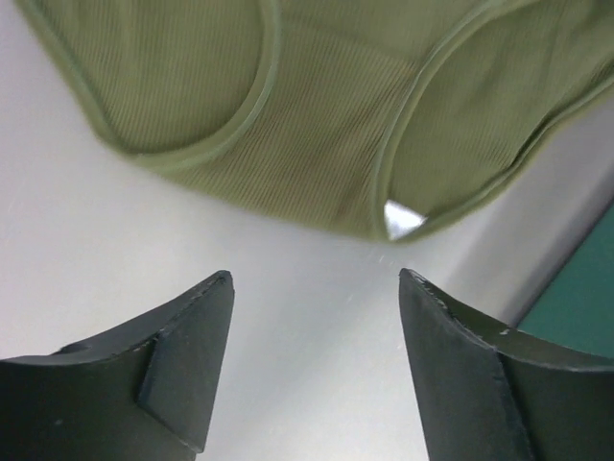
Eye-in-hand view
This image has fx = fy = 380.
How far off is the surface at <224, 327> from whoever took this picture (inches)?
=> Approximately 5.4 in.
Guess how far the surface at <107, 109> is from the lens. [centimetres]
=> Estimated at 17.3 cm.
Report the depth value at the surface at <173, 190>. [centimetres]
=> Approximately 18.5 cm.
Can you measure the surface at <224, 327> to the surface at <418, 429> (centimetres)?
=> ~16.7 cm
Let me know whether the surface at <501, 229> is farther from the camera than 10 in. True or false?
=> False.
